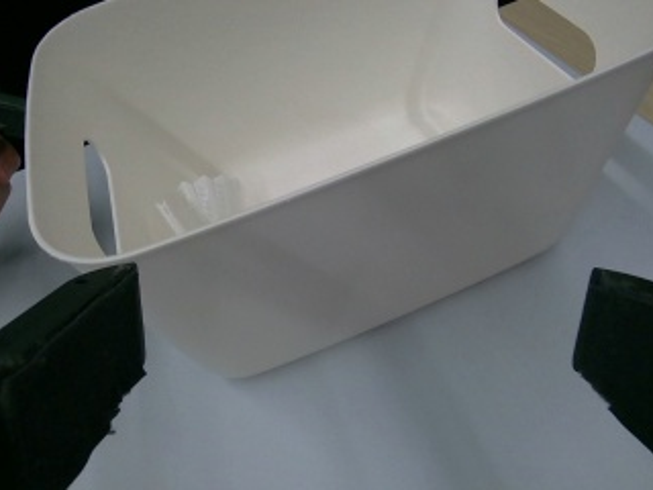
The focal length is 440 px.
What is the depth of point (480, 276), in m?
0.256
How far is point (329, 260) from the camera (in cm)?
18.0
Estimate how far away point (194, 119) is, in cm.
30.6
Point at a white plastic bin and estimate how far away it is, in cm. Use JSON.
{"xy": [354, 150], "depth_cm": 35.0}
